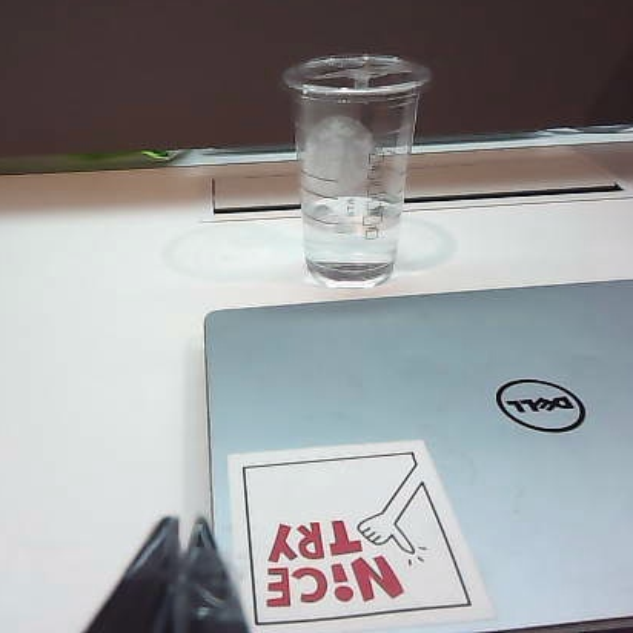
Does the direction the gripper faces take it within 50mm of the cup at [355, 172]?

No

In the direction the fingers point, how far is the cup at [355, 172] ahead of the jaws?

Approx. 14.1in

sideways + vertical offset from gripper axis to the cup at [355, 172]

Right by 2.8in, then down by 3.4in

